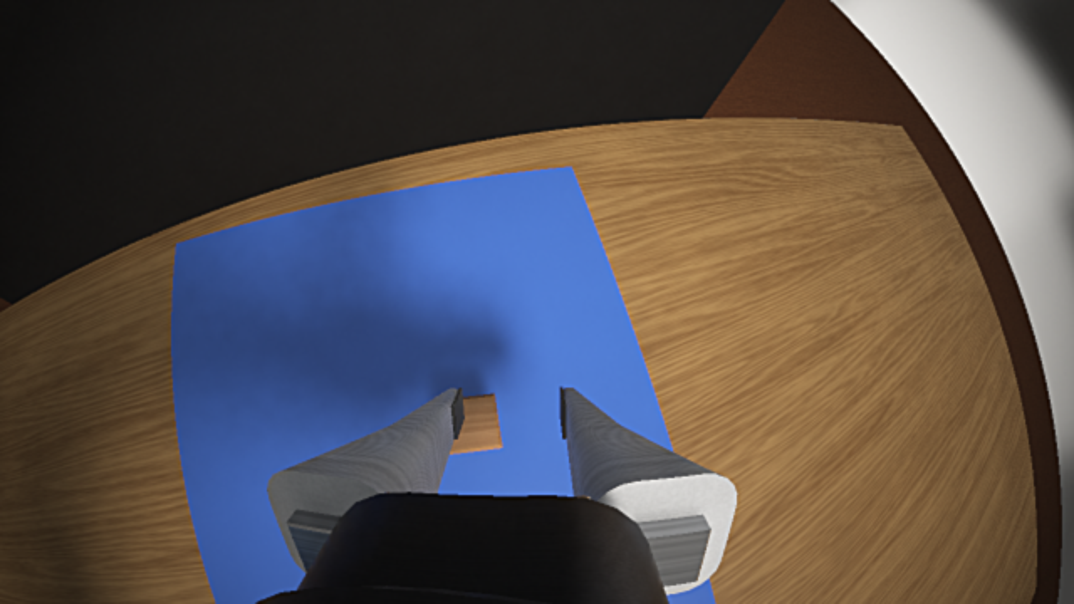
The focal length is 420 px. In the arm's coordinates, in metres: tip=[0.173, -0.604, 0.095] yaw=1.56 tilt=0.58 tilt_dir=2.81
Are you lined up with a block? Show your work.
Block: pixel (479, 425)
Going straight down, the gripper lands at: (495, 416)
Offset right in the picture ≈ -0.010 m
Offset up in the picture ≈ -0.006 m
Picture right, in the arm's axes = (cos(yaw), sin(yaw)) = (cos(1.56), sin(1.56)) = (0.011, 1.000)
Picture up, in the arm's axes = (-sin(yaw), cos(yaw)) = (-1.000, 0.011)
Move = offset right × picture right + offset up × picture up = -0.010 × (0.011, 1.000) + (-0.006) × (-1.000, 0.011) = (0.006, -0.010) m
Goal = tip + move = (0.173, -0.604) + (0.006, -0.010) = (0.179, -0.614) m
Length of the move = √(0.006² + (-0.010)²) = 0.012 m
Lined up (within 0.02 m)? 0.012 < 0.02, so yes
